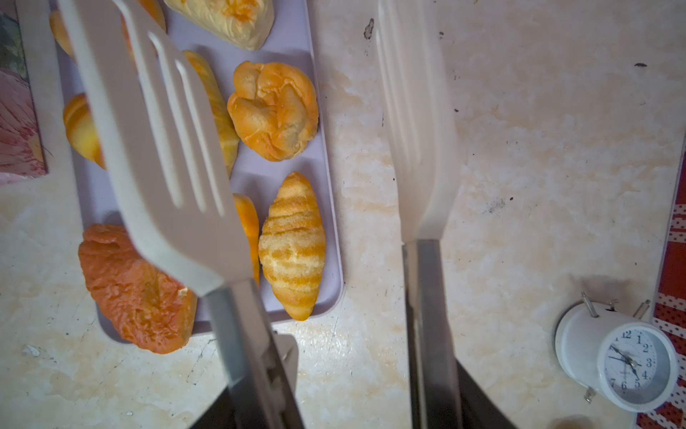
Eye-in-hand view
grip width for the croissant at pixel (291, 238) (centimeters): 6.5
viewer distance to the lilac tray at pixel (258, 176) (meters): 0.265
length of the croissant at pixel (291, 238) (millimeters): 135
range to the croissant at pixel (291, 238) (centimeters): 22.3
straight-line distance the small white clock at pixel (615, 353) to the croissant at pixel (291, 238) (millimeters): 329
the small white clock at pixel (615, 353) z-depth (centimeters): 23.2
